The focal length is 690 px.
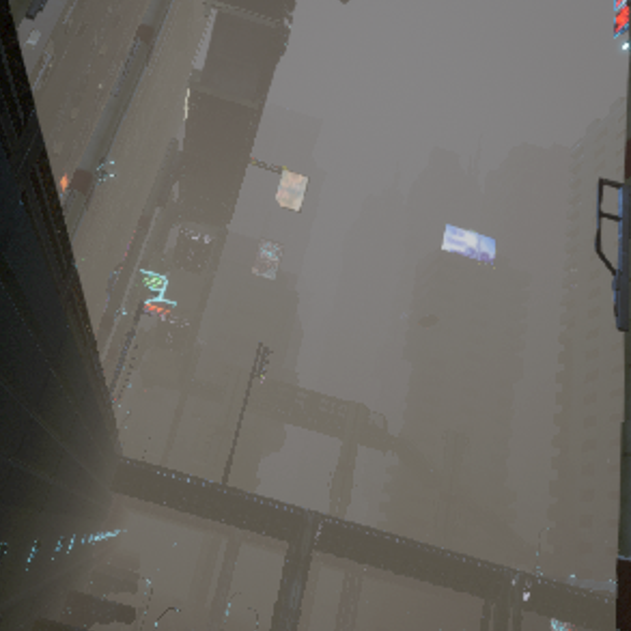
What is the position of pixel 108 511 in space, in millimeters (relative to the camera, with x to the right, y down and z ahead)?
(-14981, 13607, 51032)

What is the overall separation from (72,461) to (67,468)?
55 cm

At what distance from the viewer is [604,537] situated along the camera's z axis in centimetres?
8648

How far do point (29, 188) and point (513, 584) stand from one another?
47546 mm

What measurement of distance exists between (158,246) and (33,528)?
5106 centimetres

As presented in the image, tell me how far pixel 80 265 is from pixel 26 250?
63.7 metres

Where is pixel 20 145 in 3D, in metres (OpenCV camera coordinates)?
(-4.03, -2.32, 8.86)

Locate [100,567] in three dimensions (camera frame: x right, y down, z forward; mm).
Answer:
(-19595, 22030, 64761)

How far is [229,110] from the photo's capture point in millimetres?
51314

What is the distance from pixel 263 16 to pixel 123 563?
6303 cm

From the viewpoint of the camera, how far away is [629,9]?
17.6 metres

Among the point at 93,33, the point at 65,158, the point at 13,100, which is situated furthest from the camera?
the point at 65,158

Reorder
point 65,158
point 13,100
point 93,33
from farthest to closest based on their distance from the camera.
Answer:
point 65,158 > point 93,33 > point 13,100

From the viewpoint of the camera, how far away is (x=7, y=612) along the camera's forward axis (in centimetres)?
1865

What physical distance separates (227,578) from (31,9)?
2849 inches

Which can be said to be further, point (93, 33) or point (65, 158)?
point (65, 158)

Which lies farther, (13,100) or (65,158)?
(65,158)

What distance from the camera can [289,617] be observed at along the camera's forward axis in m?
44.5

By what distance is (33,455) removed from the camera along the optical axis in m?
14.9

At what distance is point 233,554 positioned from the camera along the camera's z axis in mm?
77945

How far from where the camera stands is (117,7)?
45406mm

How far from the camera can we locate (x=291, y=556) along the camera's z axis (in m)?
47.9
